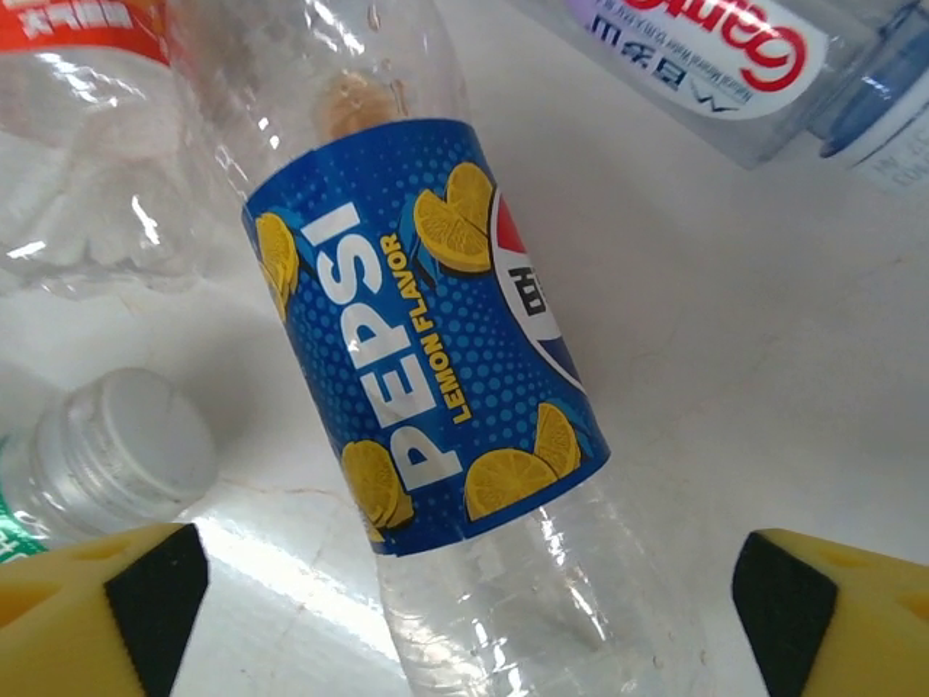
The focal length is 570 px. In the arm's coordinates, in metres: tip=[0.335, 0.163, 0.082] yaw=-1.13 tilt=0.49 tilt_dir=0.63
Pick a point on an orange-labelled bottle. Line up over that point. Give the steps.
Orange-labelled bottle: at (87, 29)
Where the gripper would land: (473, 537)
Error right in the picture ≈ -0.083 m
Error up in the picture ≈ 0.101 m
Picture right, in the arm's axes = (cos(yaw), sin(yaw)) = (cos(-1.13), sin(-1.13)) = (0.427, -0.904)
Picture up, in the arm's axes = (-sin(yaw), cos(yaw)) = (0.904, 0.427)
Move = error right × picture right + error up × picture up = -0.083 × (0.427, -0.904) + 0.101 × (0.904, 0.427) = (0.056, 0.118) m
Target = tip + move = (0.335, 0.163) + (0.056, 0.118) = (0.391, 0.281) m
Length of the move = √(0.056² + 0.118²) = 0.131 m
Lined up before moving (within 0.02 m)? 0.131 ≥ 0.02, so no
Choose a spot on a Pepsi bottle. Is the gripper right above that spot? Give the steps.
Pepsi bottle: at (436, 392)
Where the gripper would land: (473, 537)
Error right in the picture ≈ -0.008 m
Error up in the picture ≈ 0.026 m
Picture right, in the arm's axes = (cos(yaw), sin(yaw)) = (cos(-1.13), sin(-1.13)) = (0.427, -0.904)
Picture up, in the arm's axes = (-sin(yaw), cos(yaw)) = (0.904, 0.427)
Move = error right × picture right + error up × picture up = -0.008 × (0.427, -0.904) + 0.026 × (0.904, 0.427) = (0.020, 0.018) m
Target = tip + move = (0.335, 0.163) + (0.020, 0.018) = (0.355, 0.181) m
Length of the move = √(0.020² + 0.018²) = 0.027 m
Lined up (within 0.02 m)? 0.027 ≥ 0.02, so no
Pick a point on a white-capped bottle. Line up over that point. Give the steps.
White-capped bottle: at (116, 443)
Where the gripper would land: (473, 537)
Error right in the picture ≈ -0.085 m
Error up in the picture ≈ 0.011 m
Picture right, in the arm's axes = (cos(yaw), sin(yaw)) = (cos(-1.13), sin(-1.13)) = (0.427, -0.904)
Picture up, in the arm's axes = (-sin(yaw), cos(yaw)) = (0.904, 0.427)
Move = error right × picture right + error up × picture up = -0.085 × (0.427, -0.904) + 0.011 × (0.904, 0.427) = (-0.026, 0.082) m
Target = tip + move = (0.335, 0.163) + (-0.026, 0.082) = (0.309, 0.245) m
Length of the move = √((-0.026)² + 0.082²) = 0.086 m
Lined up before moving (within 0.02 m)? 0.086 ≥ 0.02, so no
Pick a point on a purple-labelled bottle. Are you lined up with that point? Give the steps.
Purple-labelled bottle: at (697, 50)
Where the gripper would land: (473, 537)
Error right in the picture ≈ 0.043 m
Error up in the picture ≈ 0.094 m
Picture right, in the arm's axes = (cos(yaw), sin(yaw)) = (cos(-1.13), sin(-1.13)) = (0.427, -0.904)
Picture up, in the arm's axes = (-sin(yaw), cos(yaw)) = (0.904, 0.427)
Move = error right × picture right + error up × picture up = 0.043 × (0.427, -0.904) + 0.094 × (0.904, 0.427) = (0.103, 0.001) m
Target = tip + move = (0.335, 0.163) + (0.103, 0.001) = (0.438, 0.164) m
Length of the move = √(0.103² + 0.001²) = 0.103 m
Lined up (within 0.02 m)? 0.103 ≥ 0.02, so no
